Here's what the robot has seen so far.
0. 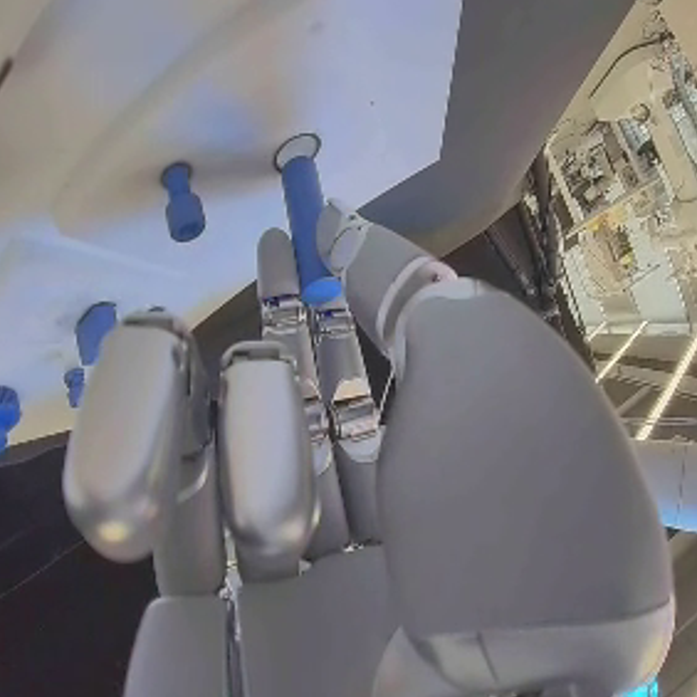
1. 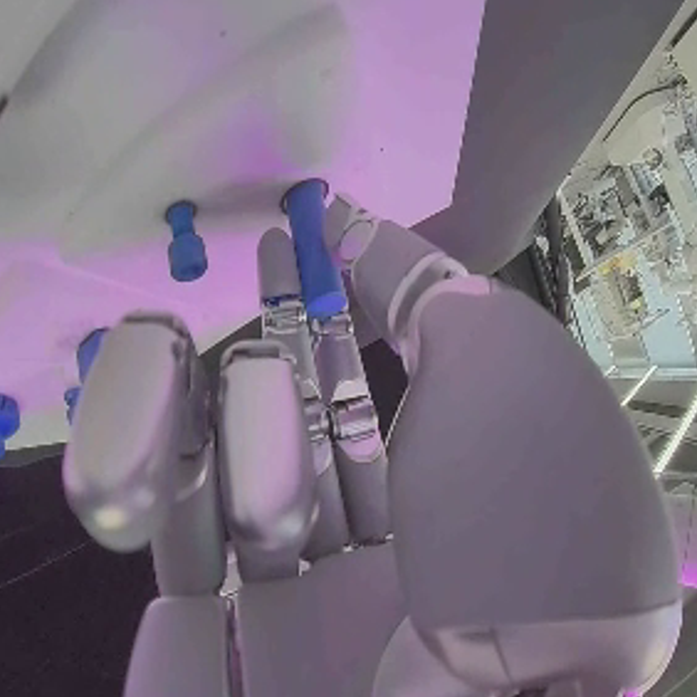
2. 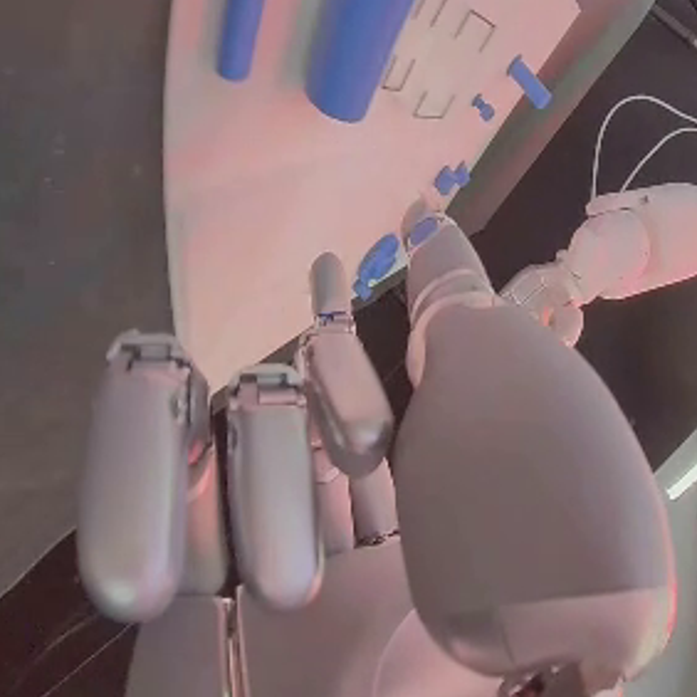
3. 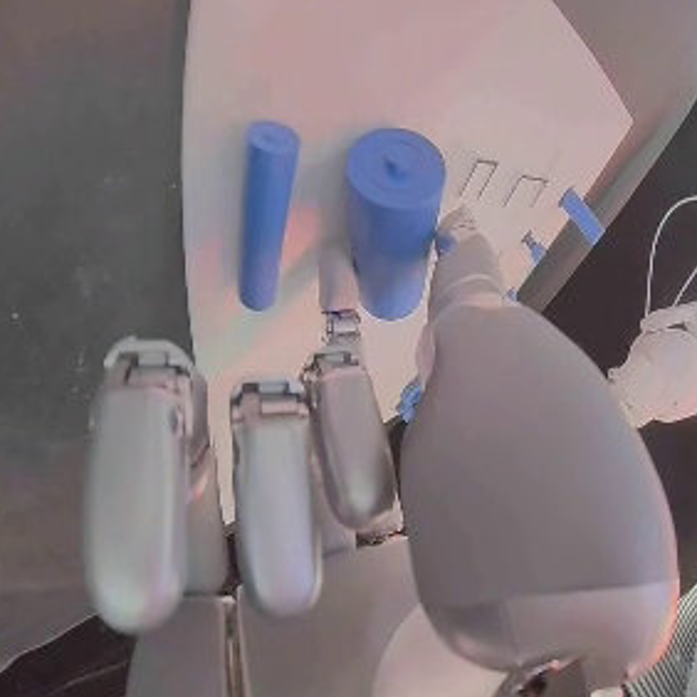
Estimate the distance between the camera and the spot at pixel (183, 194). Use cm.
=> The camera is 8.6cm from the spot at pixel (183, 194).
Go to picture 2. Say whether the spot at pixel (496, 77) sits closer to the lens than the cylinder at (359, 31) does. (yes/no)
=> No.
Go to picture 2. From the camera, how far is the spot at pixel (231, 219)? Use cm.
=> Somewhere near 18.7cm.
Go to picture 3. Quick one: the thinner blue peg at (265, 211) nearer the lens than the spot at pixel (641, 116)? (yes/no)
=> Yes.
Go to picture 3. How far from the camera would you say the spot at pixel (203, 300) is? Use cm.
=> Estimated at 11.7cm.
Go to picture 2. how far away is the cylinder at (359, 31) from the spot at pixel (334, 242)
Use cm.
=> Roughly 19.1cm.
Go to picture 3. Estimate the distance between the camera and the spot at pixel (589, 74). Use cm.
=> The camera is 14.1cm from the spot at pixel (589, 74).
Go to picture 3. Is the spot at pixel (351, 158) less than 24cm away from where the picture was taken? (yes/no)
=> Yes.
